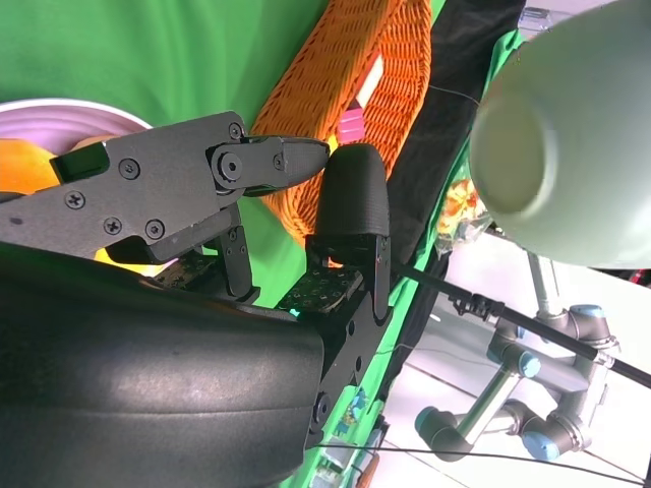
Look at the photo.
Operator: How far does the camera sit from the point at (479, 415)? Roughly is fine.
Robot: approximately 122 cm
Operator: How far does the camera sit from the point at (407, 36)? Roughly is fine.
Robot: approximately 45 cm
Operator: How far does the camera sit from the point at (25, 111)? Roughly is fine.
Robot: approximately 18 cm
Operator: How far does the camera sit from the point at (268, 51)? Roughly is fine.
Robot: approximately 34 cm
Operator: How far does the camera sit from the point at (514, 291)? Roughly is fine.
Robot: approximately 173 cm
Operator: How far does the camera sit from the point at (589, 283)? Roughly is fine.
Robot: approximately 170 cm
